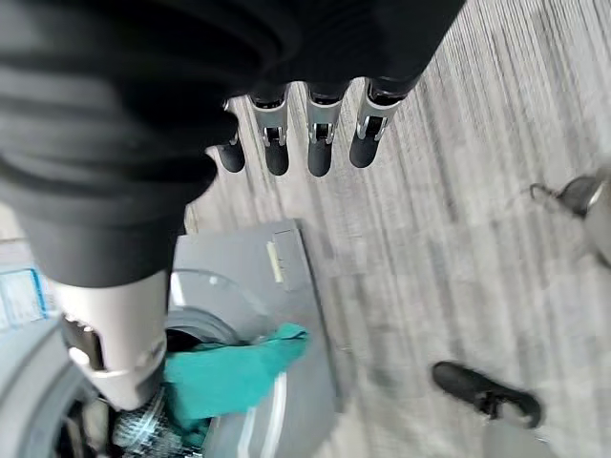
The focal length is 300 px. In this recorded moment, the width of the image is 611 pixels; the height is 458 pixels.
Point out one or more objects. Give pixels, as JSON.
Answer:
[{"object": "teal cloth", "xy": [235, 370]}]

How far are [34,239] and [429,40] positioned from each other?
105mm

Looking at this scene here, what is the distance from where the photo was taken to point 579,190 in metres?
0.450

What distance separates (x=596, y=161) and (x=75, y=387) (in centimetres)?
77.6

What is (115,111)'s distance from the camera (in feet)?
0.155

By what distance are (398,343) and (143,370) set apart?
2.183 ft

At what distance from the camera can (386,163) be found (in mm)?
615

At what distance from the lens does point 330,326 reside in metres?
0.769

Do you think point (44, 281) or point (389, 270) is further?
point (389, 270)

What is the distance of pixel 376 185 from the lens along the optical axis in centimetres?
63.4

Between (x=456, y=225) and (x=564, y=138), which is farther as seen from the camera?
(x=456, y=225)

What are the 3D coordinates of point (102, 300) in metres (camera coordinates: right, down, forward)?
(-0.043, 0.013, 0.069)

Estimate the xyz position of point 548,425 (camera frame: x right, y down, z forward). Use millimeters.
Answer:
(449, 318, 525)

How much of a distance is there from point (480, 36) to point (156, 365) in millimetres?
643

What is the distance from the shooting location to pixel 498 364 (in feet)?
1.830

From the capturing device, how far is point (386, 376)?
70.0 cm

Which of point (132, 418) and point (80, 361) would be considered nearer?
point (80, 361)

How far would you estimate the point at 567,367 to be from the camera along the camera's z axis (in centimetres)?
49.7
